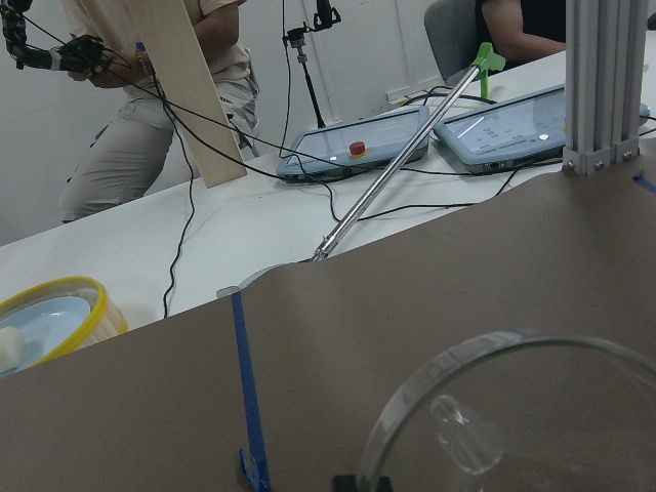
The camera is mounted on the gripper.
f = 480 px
how far is pixel [44, 254] from pixel [263, 352] in real life
Give it in centimetres. Round it. 78
I'd like to know the distance between pixel [233, 468] and pixel [570, 347]. Give it in centimetres. Round it. 23
Under 20 centimeters from the camera, pixel [263, 352]? No
please estimate depth for pixel [44, 254]
Give it in centimetres. Round it. 97
I want the depth gap: how far behind pixel [233, 468] is pixel [458, 54] in centimetres? Round it. 129
